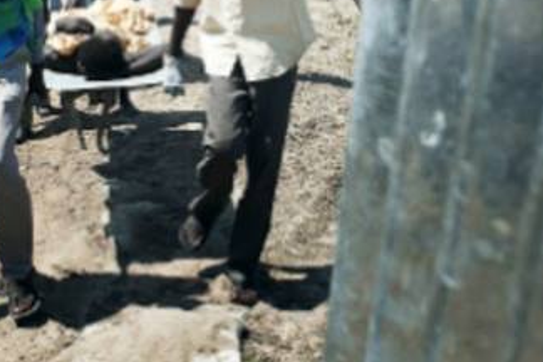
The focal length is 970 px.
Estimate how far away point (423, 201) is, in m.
1.612
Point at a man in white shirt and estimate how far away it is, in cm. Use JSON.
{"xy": [245, 32], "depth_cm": 352.6}
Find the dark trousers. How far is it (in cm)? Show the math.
Position in the image: (250, 141)
Edges: (235, 268), (238, 64)
Span in the image = sqrt((238 - 235)**2 + (268 - 64)**2) = 204 px
True span ~ 77.1 cm
Distance from the camera = focal length * true span / span in the image = 970 * 77.1 / 204 = 366.6 cm
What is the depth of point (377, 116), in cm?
166.2
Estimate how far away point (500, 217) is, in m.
1.511
